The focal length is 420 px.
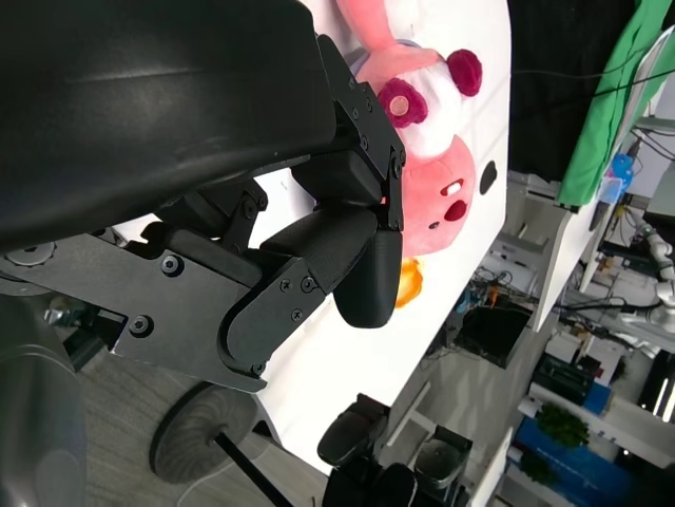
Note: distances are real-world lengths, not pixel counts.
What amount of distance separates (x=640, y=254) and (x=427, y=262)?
2.17 m

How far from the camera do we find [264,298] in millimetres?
95

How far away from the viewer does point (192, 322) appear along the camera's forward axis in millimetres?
84

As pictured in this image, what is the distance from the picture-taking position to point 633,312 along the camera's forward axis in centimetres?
206.3

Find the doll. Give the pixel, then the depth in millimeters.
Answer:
[439, 202], 346 millimeters

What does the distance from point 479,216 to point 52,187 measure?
762mm

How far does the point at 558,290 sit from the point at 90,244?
1620mm

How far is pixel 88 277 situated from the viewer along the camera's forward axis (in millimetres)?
68

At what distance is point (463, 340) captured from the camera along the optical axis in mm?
2522

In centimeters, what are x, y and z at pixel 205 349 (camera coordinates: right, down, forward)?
(-2.9, 2.0, 8.7)

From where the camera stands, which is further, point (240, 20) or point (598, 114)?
point (598, 114)

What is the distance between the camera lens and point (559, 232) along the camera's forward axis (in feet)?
3.74

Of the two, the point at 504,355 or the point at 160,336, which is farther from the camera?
the point at 504,355

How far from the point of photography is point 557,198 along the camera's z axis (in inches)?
40.48

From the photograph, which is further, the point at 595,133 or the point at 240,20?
the point at 595,133

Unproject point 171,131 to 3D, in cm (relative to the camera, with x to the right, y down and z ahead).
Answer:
(-2.5, -1.8, 6.1)

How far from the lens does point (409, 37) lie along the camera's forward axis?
405 mm

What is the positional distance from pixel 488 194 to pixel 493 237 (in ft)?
0.48
